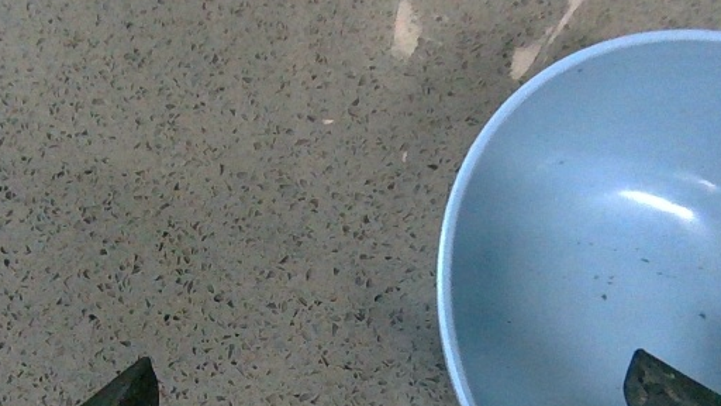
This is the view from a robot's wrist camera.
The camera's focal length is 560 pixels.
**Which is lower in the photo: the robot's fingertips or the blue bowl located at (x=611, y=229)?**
In the photo, the robot's fingertips appear lower than the blue bowl located at (x=611, y=229).

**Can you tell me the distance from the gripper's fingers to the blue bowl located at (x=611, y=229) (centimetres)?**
The Euclidean distance from the gripper fingertips to the blue bowl located at (x=611, y=229) is 12 cm.

